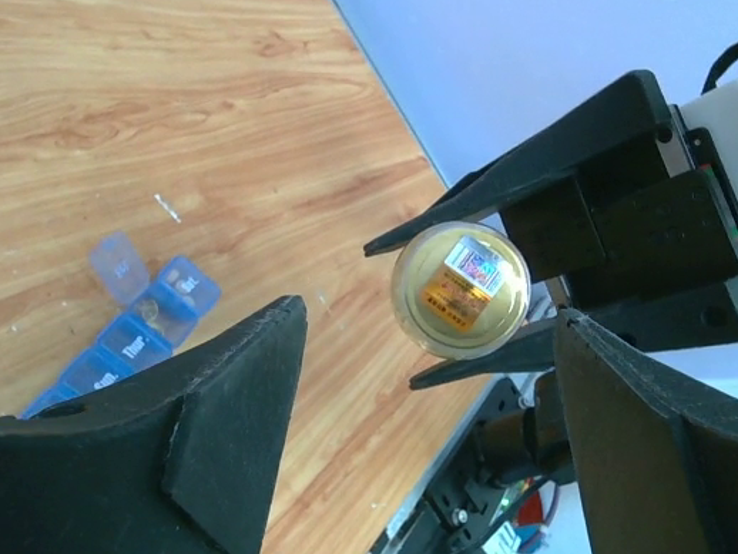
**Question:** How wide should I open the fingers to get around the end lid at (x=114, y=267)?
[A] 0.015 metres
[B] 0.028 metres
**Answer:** B

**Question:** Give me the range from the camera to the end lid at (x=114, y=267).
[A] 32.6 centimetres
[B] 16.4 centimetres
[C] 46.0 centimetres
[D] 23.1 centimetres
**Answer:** A

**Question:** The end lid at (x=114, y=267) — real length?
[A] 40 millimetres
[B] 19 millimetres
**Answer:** A

